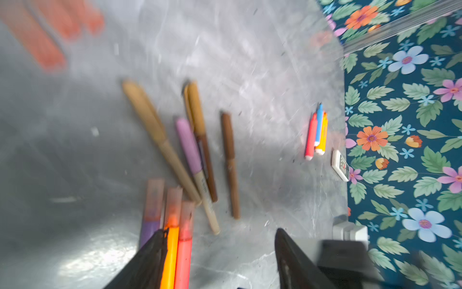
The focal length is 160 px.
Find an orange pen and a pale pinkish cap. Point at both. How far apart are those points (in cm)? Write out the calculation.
Orange pen: at (175, 192), depth ≈ 17.1 cm
Pale pinkish cap: at (183, 128), depth ≈ 17.7 cm
Offset across the image ≈ 6.3 cm
Depth offset = 17.7 - 17.1 = 0.6 cm
Distance = √(offset across the image² + depth offset²) = √(6.3² + 0.6²) = 6.3 cm
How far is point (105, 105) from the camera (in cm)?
14.1
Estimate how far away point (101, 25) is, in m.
0.143
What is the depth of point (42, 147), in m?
0.117
